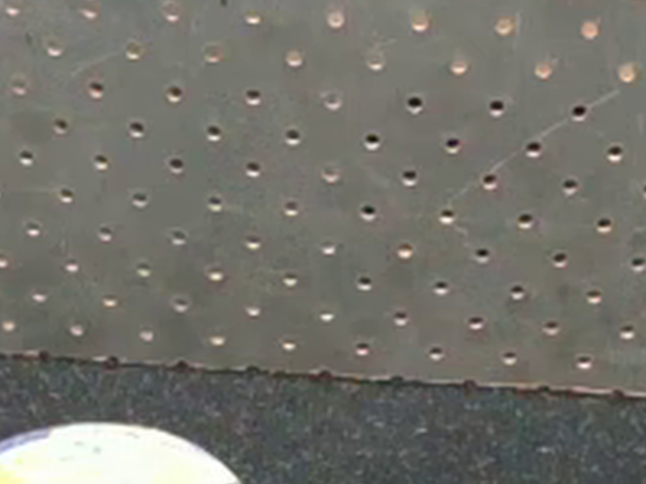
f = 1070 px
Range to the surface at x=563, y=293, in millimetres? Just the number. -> 362
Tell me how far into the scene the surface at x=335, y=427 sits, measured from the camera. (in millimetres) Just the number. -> 361
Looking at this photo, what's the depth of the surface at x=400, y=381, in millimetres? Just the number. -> 384
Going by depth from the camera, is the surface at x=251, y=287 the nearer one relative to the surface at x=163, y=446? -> No.
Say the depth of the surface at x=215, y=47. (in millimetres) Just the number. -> 338
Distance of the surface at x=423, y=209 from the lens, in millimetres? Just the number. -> 354
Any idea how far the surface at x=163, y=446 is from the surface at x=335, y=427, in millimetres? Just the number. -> 101
